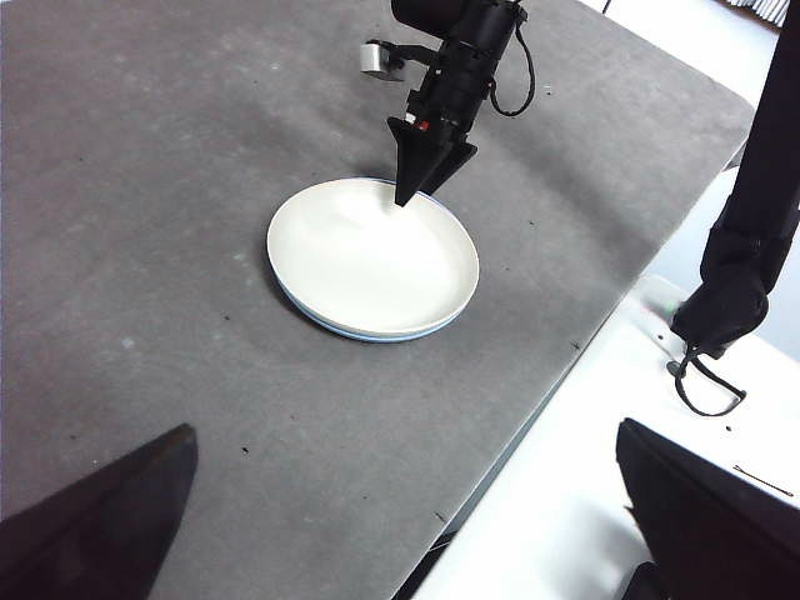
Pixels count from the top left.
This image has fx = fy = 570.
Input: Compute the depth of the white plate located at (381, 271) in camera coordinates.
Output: 55 cm
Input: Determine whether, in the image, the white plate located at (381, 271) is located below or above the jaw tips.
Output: above
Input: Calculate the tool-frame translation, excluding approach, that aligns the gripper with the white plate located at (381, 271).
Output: 3 cm left / 10 cm down
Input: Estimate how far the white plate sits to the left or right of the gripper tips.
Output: 3 cm left
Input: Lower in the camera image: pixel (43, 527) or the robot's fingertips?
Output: pixel (43, 527)
